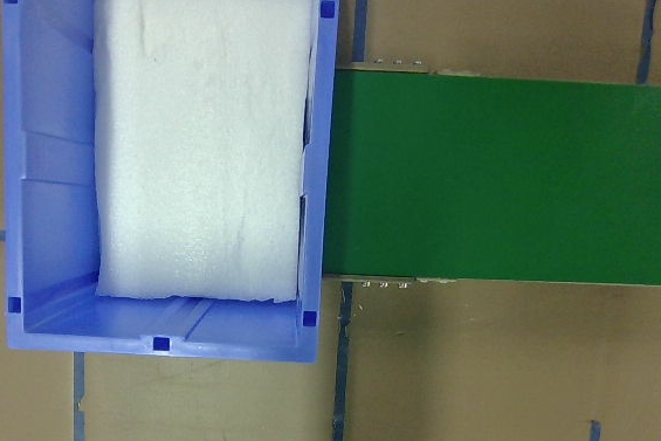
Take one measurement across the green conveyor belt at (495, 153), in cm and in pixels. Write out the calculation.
Physical span ~ 14.5 cm
Endpoints: (492, 278), (498, 80)
Span in the image = sqrt((498 - 492)**2 + (278 - 80)**2) = 198 px
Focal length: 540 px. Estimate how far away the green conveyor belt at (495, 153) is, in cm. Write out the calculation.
Distance = focal length * physical span / span in the image = 540 * 14.5 / 198 = 39.5 cm
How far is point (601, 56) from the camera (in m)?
0.461
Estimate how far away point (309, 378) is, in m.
0.497
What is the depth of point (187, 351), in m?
0.349
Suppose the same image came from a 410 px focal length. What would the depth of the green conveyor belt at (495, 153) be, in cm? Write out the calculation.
Distance = focal length * physical span / span in the image = 410 * 14.5 / 198 = 30.0 cm
